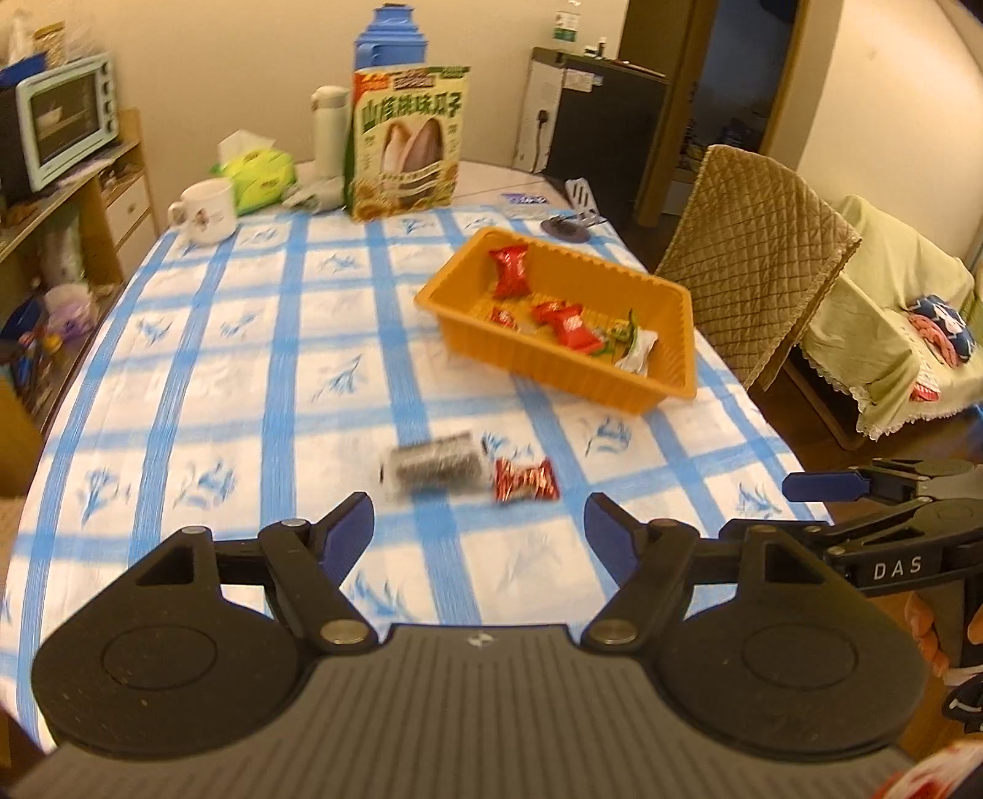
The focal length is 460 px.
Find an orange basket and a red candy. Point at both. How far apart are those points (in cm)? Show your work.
Orange basket: pixel (609, 289), depth ≈ 54.8 cm
Red candy: pixel (513, 284), depth ≈ 54.7 cm
Offset in the image plane ≈ 12.0 cm
Depth offset = 54.8 - 54.7 = 0.1 cm
Total distance = sqrt(offset in the image plane^2 + depth offset^2) = sqrt(12.0^2 + 0.1^2) = 12.0 cm
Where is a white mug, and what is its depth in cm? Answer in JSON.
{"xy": [203, 212], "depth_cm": 54.9}
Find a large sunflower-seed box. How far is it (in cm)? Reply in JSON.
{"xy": [407, 112], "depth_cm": 58.6}
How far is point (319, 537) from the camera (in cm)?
10.1
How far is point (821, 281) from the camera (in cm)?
70.5
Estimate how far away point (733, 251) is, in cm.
89.5
